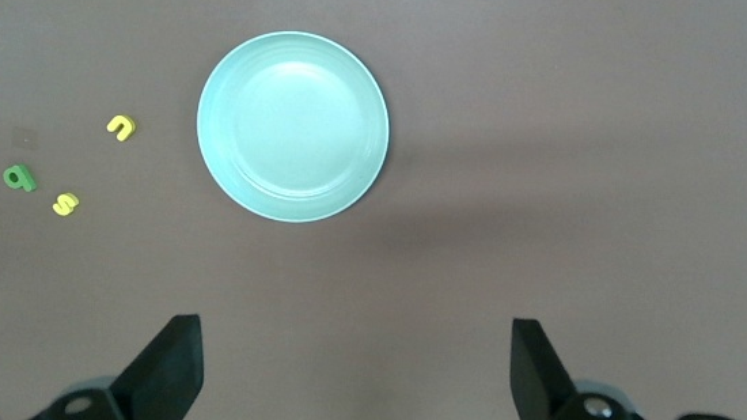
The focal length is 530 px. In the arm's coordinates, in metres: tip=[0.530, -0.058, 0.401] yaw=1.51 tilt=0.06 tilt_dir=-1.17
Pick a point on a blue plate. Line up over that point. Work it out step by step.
Blue plate: pixel (292, 116)
Going straight down, the gripper lands at: (402, 142)
Error right in the picture ≈ -0.117 m
Error up in the picture ≈ 0.028 m
Picture right, in the arm's axes = (cos(yaw), sin(yaw)) = (cos(1.51), sin(1.51)) = (0.061, 0.998)
Picture up, in the arm's axes = (-sin(yaw), cos(yaw)) = (-0.998, 0.061)
Move = error right × picture right + error up × picture up = -0.117 × (0.061, 0.998) + 0.028 × (-0.998, 0.061) = (-0.035, -0.115) m
Goal = tip + move = (0.530, -0.058) + (-0.035, -0.115) = (0.495, -0.173) m
Distance to move = √((-0.035)² + (-0.115)²) = 0.120 m
Lined up already (within 0.02 m)? 0.120 ≥ 0.02, so no
